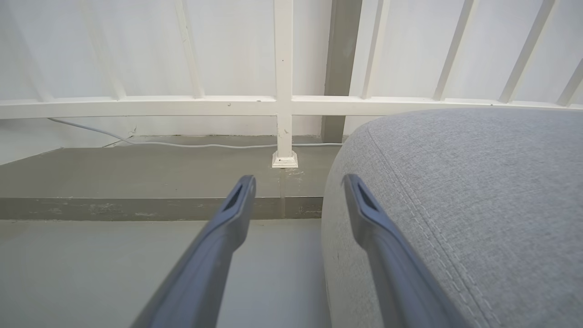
(1) is the camera less than 0.07 metres away from the seat located at [478, 191]
Write 1 for yes and 0 for no. If it isn't there, say "skip".
Solution: 0
(2) What's the range from the camera to the spot at [438, 105] in m?
Solution: 0.550 metres
(3) What distance is the spot at [224, 224] from the camera at in m?
Solution: 0.080 metres
